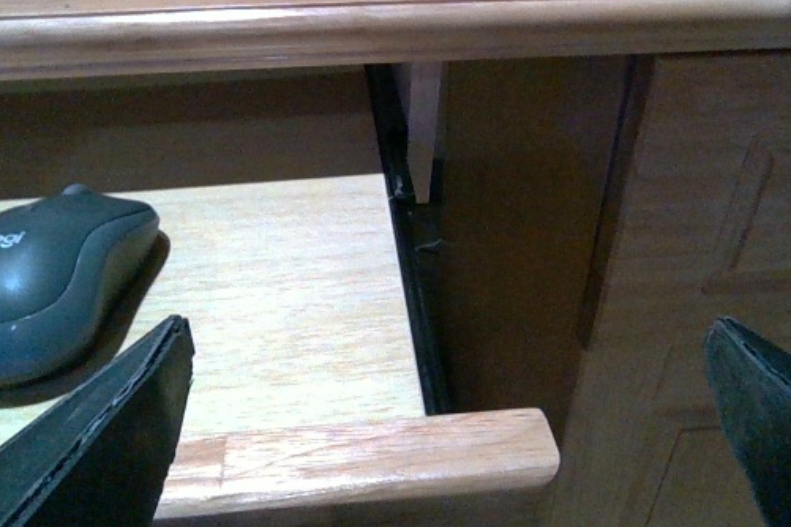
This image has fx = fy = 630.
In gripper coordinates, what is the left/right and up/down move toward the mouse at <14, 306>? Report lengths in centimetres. The gripper should go 11.9cm left and 4.9cm down.
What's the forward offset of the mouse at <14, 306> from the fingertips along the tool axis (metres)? 0.066m or so.
